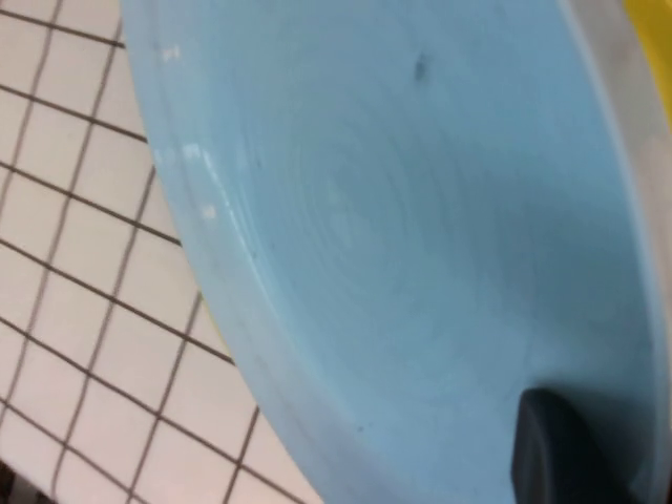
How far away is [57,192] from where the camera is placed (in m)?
0.349

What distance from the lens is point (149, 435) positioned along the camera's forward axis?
33.0 centimetres

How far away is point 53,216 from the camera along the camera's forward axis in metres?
0.351

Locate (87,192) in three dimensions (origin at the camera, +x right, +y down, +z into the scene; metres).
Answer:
(-0.129, -0.036, 0.343)

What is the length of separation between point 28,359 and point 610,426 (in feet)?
1.096

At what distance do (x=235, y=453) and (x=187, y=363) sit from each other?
0.050 m

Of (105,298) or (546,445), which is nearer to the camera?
(546,445)

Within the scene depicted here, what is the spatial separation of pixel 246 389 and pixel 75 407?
0.367 feet

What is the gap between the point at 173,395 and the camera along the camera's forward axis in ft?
1.058

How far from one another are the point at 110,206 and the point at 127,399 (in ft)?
0.335

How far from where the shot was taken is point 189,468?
12.54 inches

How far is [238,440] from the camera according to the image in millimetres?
305

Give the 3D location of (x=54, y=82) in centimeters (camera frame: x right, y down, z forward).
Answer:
(-14.9, -9.7, 34.9)

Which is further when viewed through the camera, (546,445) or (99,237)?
(99,237)

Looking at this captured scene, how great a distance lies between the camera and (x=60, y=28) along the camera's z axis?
0.347 m

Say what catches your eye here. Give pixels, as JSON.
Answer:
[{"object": "plate", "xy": [399, 232]}]

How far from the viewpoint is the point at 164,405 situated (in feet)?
1.068
